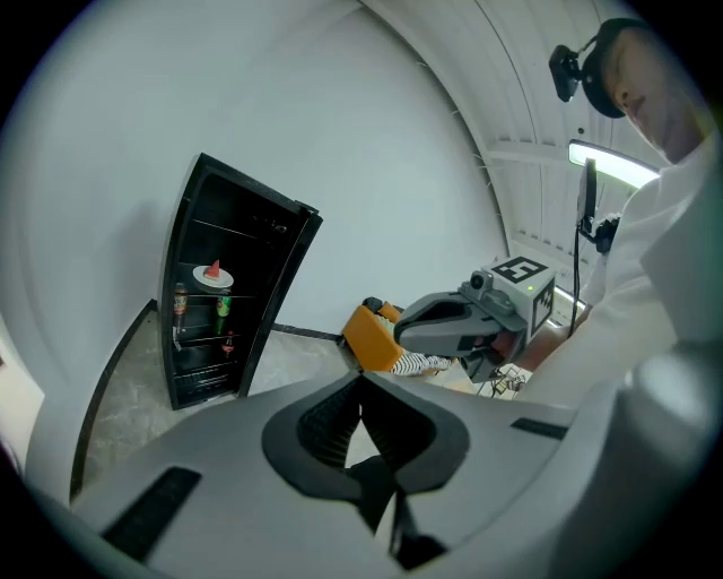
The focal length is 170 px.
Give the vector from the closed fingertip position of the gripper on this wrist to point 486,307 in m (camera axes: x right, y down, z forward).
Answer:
(0.135, -0.033, 0.061)

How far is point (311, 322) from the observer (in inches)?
61.82

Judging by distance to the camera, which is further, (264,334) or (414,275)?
(414,275)

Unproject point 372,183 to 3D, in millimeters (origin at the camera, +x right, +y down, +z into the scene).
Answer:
(80, -826, 1207)

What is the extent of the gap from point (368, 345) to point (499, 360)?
1.512 metres

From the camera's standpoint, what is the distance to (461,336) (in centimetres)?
15.2

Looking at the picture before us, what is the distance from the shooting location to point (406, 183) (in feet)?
4.371

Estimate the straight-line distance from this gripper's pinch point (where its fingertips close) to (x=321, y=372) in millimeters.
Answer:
1474

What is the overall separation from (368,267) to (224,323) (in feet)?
3.961

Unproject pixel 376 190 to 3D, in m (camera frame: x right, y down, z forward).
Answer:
(0.118, -0.792, 1.252)

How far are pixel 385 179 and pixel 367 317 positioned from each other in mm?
1244

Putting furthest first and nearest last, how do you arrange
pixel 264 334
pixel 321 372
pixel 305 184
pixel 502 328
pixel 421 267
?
pixel 421 267 > pixel 321 372 > pixel 305 184 > pixel 264 334 > pixel 502 328

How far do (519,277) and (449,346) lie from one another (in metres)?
0.122

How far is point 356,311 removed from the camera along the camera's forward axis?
1746mm

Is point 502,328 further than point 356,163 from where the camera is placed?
No

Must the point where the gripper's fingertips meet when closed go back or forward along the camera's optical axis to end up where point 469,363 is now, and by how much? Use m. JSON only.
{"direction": "forward", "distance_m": 0.064}

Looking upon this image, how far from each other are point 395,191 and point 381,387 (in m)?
1.555

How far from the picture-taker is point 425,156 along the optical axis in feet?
4.182

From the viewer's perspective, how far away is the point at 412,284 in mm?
1971

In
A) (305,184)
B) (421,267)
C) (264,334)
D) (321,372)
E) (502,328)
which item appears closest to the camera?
(502,328)

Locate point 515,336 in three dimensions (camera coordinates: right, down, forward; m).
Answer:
(0.162, 0.050, 0.141)

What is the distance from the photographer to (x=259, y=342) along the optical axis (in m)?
0.676

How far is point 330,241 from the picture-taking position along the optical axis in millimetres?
1289

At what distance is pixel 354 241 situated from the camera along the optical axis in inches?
54.35

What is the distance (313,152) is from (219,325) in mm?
1158

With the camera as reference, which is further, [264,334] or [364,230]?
[364,230]

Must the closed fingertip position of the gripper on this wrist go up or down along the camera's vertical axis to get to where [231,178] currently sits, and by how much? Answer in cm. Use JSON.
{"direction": "up", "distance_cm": 32.6}
